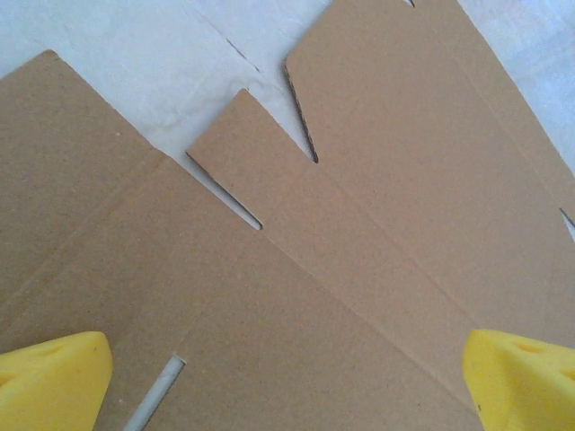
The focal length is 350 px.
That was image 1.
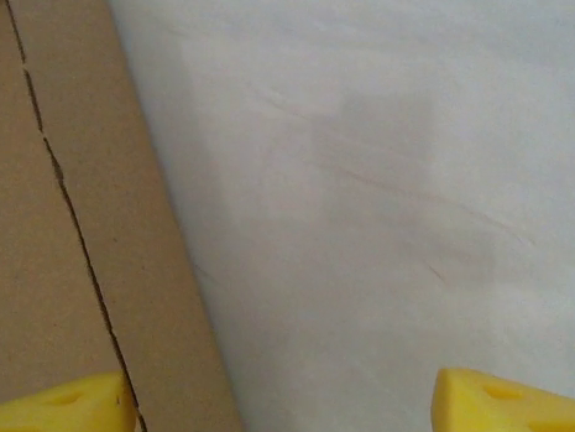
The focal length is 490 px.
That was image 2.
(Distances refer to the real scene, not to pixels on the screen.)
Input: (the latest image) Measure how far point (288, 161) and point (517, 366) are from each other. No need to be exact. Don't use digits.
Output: Seven centimetres
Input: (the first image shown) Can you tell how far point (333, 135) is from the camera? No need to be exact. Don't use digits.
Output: Sixteen centimetres
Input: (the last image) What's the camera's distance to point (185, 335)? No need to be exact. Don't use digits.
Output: Eleven centimetres
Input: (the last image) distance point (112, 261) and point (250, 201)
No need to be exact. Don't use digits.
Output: Four centimetres
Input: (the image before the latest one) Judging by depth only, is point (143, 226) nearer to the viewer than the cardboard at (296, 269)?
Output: Yes
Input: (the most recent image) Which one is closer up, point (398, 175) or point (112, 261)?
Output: Point (112, 261)
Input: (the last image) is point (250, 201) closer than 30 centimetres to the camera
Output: Yes
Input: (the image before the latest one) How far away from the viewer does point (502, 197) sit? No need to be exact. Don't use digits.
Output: Twenty-three centimetres
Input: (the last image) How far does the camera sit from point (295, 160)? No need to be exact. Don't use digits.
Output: Twelve centimetres
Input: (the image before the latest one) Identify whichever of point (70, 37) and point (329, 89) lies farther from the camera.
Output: Point (329, 89)
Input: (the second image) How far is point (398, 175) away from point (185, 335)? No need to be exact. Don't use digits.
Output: Six centimetres
